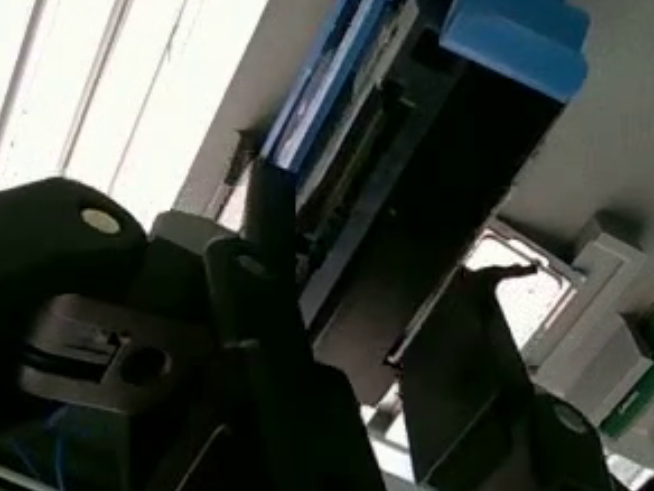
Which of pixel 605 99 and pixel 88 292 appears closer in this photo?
pixel 88 292

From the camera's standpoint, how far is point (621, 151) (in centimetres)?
26.8

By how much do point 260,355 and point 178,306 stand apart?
0.060 feet

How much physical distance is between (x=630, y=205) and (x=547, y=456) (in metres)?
0.181

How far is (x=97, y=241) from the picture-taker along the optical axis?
0.332ft

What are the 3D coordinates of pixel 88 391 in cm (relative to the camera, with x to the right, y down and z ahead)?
(-3.0, 1.8, 10.8)

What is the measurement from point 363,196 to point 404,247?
0.033 ft

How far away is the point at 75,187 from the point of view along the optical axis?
11.0 cm

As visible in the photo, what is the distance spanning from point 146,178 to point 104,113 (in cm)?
2.4

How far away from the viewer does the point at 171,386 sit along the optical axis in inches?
4.35

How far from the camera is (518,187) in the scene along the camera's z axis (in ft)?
0.897

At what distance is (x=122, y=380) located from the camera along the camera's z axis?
0.109m

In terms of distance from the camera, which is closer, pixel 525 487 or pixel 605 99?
pixel 525 487

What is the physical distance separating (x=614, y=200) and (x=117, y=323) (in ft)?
0.674

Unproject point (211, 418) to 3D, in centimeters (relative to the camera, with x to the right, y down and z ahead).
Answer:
(-1.3, 1.9, 9.6)

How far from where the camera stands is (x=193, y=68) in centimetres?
26.9

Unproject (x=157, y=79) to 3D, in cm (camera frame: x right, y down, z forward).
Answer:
(-5.1, -5.0, 27.1)

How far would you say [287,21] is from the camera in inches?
10.08

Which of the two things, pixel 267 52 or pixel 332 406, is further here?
pixel 267 52

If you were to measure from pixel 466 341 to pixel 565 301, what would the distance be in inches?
5.92

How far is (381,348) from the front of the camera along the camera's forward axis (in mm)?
149
